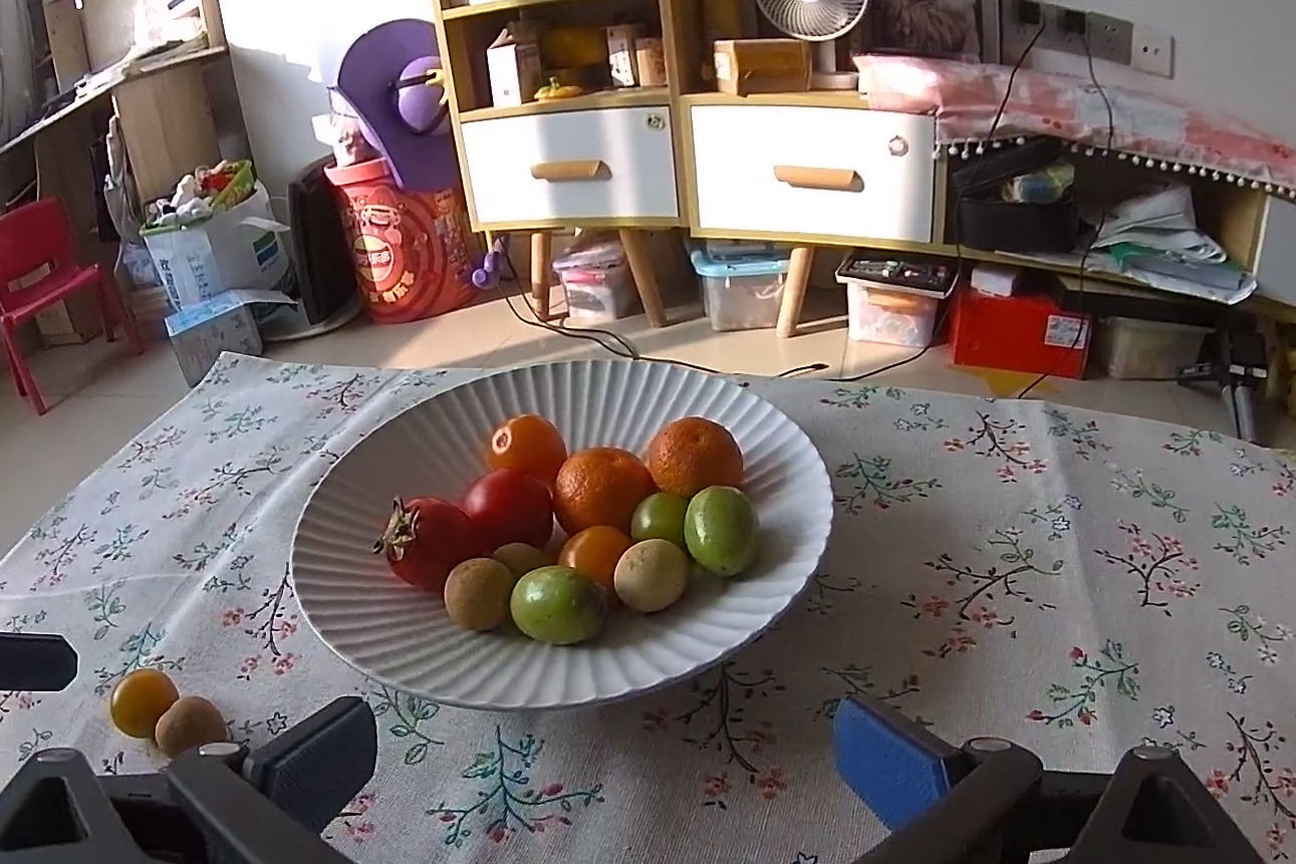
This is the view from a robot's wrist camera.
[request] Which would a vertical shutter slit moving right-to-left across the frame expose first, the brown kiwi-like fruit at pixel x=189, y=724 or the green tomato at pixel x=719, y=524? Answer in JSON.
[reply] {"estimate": "the green tomato"}
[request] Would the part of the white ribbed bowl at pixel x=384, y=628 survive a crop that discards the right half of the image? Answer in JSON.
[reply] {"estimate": "yes"}
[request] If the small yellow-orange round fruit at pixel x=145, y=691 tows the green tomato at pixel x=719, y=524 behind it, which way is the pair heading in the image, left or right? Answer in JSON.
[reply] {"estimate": "left"}
